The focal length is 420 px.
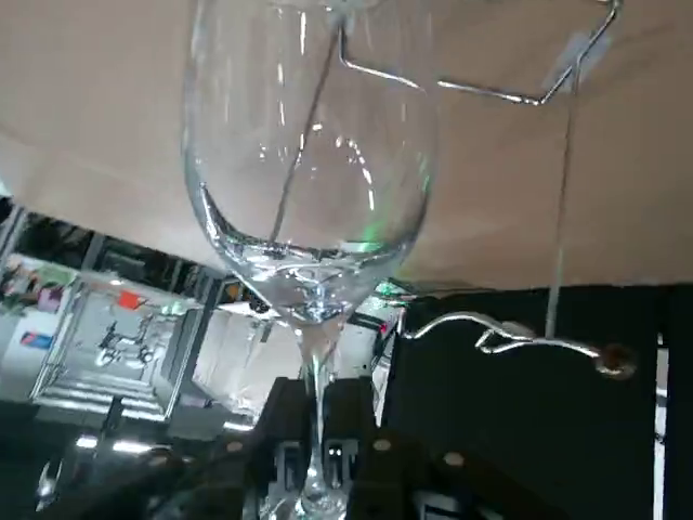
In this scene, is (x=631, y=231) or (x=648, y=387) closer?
(x=631, y=231)

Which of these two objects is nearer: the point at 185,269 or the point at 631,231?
the point at 631,231

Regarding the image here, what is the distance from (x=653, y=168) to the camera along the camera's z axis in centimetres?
46.0

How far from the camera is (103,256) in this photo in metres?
4.197

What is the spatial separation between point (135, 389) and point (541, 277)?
5173 millimetres

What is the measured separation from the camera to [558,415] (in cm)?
121.7

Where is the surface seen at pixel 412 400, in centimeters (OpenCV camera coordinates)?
(22.0, 48.1, 148.0)

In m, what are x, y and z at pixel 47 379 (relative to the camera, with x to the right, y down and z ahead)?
(-3.189, 1.214, 4.371)

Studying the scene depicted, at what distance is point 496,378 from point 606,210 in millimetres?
871

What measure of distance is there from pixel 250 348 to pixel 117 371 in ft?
5.294

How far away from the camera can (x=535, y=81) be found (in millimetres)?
379

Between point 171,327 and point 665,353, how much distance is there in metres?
5.030

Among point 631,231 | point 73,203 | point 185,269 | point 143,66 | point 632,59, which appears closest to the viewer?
point 632,59

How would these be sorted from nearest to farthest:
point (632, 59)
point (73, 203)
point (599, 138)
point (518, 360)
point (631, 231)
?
point (632, 59), point (599, 138), point (631, 231), point (73, 203), point (518, 360)

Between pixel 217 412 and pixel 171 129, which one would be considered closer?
pixel 171 129

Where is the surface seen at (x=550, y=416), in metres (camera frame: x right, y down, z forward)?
(0.592, 0.449, 1.226)

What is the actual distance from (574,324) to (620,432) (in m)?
0.318

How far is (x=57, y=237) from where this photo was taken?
12.619ft

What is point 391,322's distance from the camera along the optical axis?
1283 mm

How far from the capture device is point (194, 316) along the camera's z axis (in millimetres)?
4986

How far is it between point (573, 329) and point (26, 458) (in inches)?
215.55

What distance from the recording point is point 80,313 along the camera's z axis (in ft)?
14.730

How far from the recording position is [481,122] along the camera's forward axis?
1.488ft
